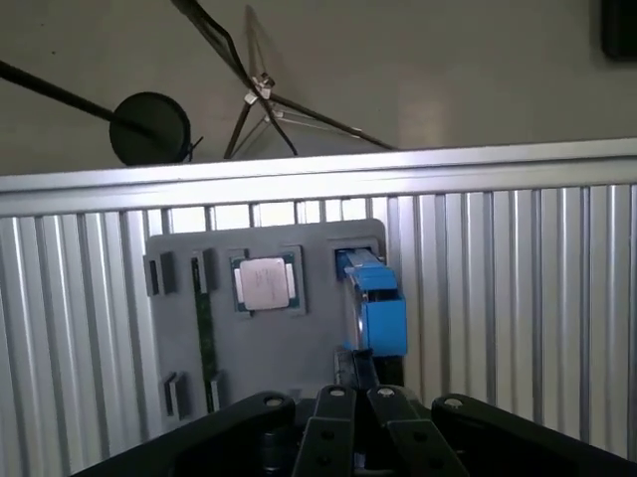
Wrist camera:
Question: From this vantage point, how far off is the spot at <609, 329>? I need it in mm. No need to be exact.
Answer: 339

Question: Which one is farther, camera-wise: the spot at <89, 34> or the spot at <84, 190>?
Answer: spot at <89, 34>

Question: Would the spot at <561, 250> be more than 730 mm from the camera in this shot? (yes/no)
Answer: No

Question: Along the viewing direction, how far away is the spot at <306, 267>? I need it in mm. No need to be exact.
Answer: 338

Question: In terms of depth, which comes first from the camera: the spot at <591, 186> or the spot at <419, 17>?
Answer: spot at <591, 186>

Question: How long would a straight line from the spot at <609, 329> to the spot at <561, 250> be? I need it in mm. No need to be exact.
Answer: 80

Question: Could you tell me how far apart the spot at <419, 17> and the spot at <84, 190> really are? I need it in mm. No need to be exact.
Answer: 1099

